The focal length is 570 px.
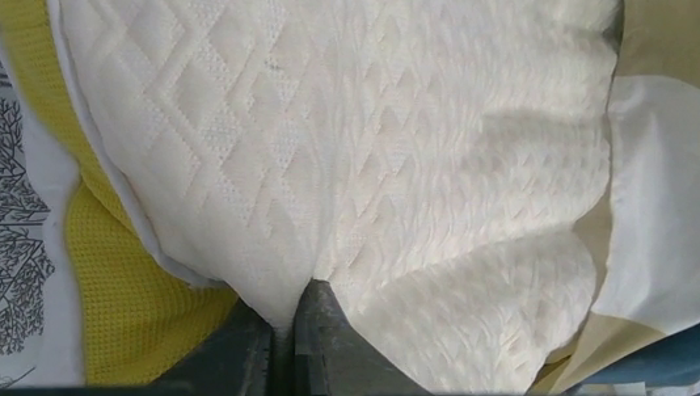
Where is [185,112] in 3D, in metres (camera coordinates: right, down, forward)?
(-0.036, -0.019, 0.123)

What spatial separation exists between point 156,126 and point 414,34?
0.132m

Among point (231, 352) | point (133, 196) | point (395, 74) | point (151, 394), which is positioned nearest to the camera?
point (151, 394)

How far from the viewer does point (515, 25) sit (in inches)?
10.89

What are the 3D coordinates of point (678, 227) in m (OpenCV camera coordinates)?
(0.187, 0.017, 0.337)

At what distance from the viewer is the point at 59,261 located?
238 mm

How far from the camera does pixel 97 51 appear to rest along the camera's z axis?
0.114 meters

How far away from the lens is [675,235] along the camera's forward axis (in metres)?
0.337

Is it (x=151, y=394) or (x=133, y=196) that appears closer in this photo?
(x=151, y=394)

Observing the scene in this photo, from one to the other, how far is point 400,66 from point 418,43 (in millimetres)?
16

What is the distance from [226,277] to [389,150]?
0.101 m

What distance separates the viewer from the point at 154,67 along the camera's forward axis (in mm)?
120

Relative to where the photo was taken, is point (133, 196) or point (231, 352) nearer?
point (231, 352)

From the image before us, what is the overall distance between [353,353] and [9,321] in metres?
0.203

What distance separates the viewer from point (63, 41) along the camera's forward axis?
11.2 centimetres

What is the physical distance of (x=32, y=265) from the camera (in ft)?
0.759

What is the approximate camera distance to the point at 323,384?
0.251ft

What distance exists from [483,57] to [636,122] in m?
0.138

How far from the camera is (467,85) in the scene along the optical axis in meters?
0.251

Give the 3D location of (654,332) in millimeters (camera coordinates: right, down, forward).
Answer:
(172, 76, 330)

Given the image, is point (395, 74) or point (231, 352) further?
point (395, 74)

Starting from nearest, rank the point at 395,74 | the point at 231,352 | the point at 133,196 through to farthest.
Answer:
the point at 231,352 < the point at 133,196 < the point at 395,74

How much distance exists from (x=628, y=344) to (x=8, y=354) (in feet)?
1.047
